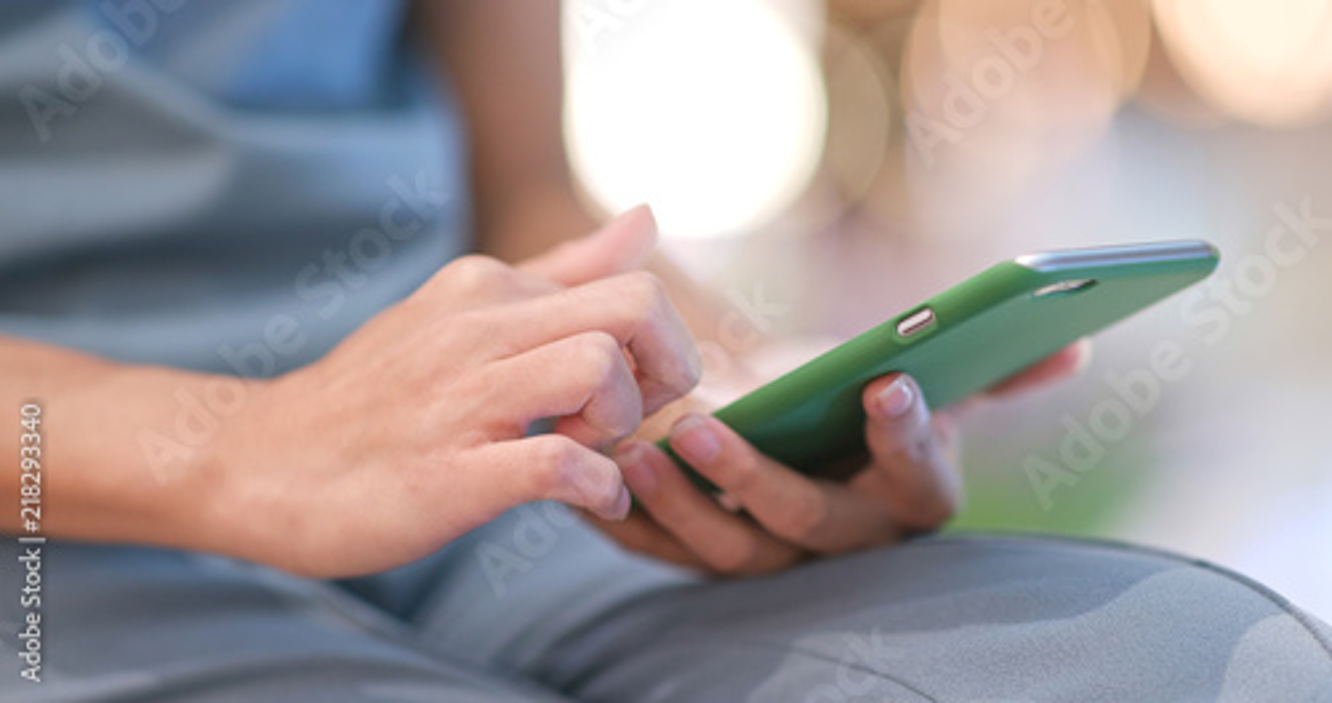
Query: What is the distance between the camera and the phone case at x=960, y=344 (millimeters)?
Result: 435
